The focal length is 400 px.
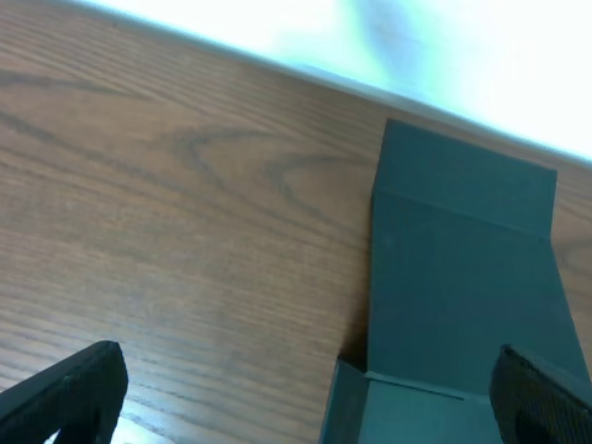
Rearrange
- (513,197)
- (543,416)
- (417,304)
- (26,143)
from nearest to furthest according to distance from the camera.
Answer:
(543,416) → (417,304) → (26,143) → (513,197)

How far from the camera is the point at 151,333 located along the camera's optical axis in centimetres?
34.3

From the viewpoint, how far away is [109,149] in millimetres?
361

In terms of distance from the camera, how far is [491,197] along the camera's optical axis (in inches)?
16.27

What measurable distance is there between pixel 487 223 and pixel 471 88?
0.138 meters

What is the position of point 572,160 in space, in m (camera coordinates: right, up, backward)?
(0.312, 0.069, -0.441)

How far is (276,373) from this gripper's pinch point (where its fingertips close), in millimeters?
278

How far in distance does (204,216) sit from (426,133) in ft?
0.788

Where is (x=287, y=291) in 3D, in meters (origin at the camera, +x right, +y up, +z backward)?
(-0.007, -0.064, -0.367)

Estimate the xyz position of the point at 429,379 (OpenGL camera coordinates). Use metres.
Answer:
(0.099, -0.116, -0.292)

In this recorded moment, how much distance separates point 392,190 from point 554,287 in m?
0.182

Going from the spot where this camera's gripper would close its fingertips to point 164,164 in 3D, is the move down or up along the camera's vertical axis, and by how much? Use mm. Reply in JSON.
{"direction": "up", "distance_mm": 86}

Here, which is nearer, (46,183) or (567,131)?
(46,183)

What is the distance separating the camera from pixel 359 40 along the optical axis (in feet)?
1.223

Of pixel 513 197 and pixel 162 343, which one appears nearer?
pixel 162 343

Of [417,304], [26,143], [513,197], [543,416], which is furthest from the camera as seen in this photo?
[513,197]

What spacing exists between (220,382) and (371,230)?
0.188m

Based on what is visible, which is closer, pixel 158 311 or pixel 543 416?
pixel 543 416

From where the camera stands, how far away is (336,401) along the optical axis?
347mm

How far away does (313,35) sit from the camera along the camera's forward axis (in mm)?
379

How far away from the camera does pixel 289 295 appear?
1.203 ft

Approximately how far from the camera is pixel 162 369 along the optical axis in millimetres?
340

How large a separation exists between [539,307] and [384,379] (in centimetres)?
18.1

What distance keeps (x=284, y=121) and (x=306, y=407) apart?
0.266 metres

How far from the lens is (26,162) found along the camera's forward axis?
34.9 centimetres

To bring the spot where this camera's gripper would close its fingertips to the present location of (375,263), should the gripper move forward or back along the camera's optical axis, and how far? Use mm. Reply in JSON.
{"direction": "forward", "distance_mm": 246}

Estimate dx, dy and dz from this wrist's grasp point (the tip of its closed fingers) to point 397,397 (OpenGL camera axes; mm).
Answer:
(72, -94, -192)
